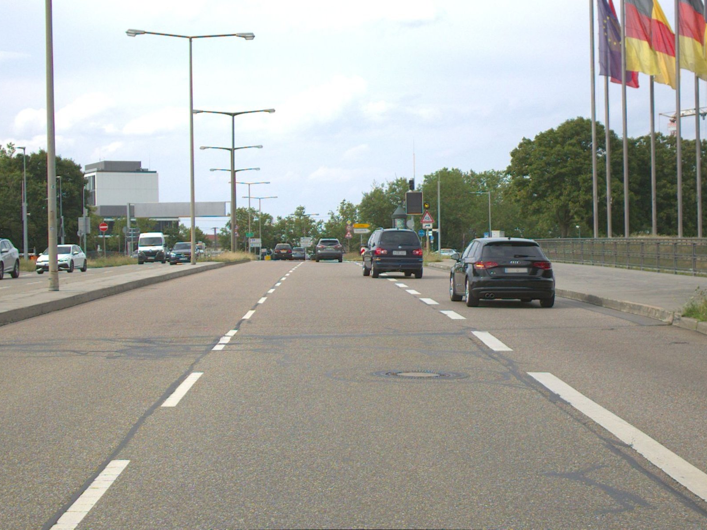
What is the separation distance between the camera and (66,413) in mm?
12346

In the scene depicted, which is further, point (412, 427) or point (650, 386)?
point (650, 386)

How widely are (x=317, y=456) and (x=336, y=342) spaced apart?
9568 mm

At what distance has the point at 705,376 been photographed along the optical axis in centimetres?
1611

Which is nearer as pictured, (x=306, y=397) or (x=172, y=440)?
(x=172, y=440)

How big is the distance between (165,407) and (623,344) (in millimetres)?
9078

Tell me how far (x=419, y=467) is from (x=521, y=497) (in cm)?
115

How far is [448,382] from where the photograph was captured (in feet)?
49.6

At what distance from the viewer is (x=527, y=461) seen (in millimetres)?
10101

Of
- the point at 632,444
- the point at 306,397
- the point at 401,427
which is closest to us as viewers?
the point at 632,444

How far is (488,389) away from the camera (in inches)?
570

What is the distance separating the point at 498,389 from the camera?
14.5 meters

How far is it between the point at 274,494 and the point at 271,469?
2.64ft

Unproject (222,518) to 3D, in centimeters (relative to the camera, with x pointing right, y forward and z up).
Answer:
(-70, 803, -134)

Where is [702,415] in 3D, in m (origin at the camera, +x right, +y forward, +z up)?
(2.93, 12.72, -1.26)

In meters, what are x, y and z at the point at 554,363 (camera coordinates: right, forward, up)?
(2.30, 17.29, -1.12)

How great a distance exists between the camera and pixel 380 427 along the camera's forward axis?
11557 mm

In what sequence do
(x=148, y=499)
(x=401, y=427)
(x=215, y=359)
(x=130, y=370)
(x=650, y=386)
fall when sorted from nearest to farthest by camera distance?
(x=148, y=499) → (x=401, y=427) → (x=650, y=386) → (x=130, y=370) → (x=215, y=359)

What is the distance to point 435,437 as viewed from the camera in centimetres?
1107

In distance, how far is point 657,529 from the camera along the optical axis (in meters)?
7.88

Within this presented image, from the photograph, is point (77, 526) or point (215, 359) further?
point (215, 359)

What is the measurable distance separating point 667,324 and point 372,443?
13912mm

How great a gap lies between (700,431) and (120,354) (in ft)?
26.7
